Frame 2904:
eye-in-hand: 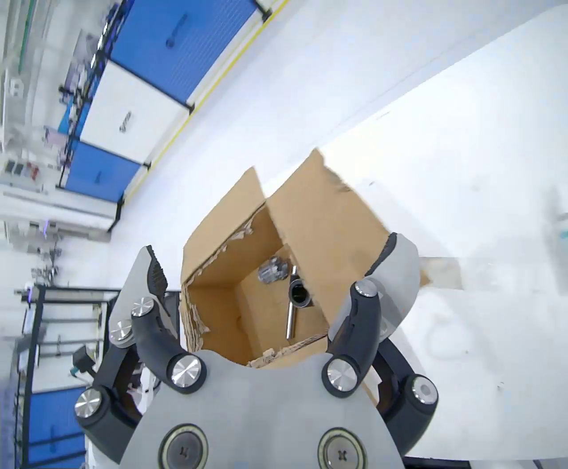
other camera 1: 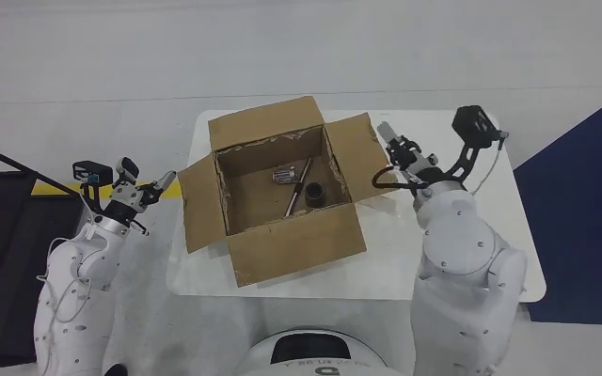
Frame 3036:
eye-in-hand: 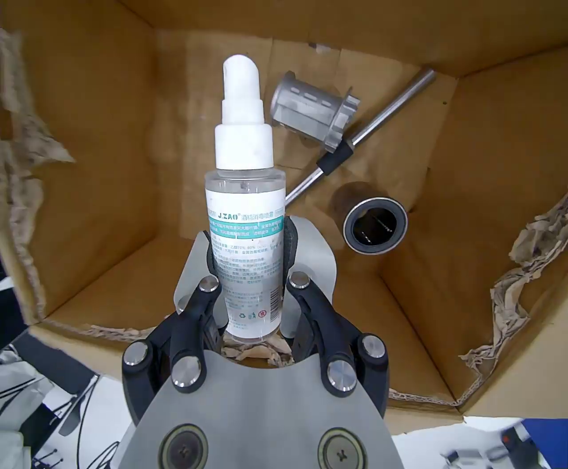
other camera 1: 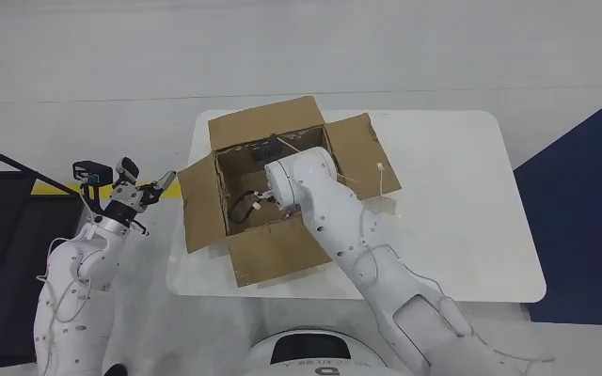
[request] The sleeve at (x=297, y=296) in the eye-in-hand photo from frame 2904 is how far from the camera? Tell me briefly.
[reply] 0.40 m.
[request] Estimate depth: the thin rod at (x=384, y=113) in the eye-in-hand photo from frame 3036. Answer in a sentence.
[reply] That's 0.18 m.
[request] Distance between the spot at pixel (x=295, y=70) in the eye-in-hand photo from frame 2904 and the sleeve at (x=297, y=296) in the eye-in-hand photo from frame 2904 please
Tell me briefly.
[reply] Around 1.89 m, point to point.
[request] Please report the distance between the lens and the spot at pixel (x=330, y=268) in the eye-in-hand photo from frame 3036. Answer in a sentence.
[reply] Its depth is about 0.10 m.
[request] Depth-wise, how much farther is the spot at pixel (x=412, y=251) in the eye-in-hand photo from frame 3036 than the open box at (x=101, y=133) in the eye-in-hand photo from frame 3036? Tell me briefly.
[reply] 0.05 m more distance.
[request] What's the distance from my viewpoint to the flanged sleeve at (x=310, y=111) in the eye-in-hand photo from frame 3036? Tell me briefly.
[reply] Estimated at 0.17 m.
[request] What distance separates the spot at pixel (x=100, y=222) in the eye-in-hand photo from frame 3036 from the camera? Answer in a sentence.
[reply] I'd say 0.18 m.
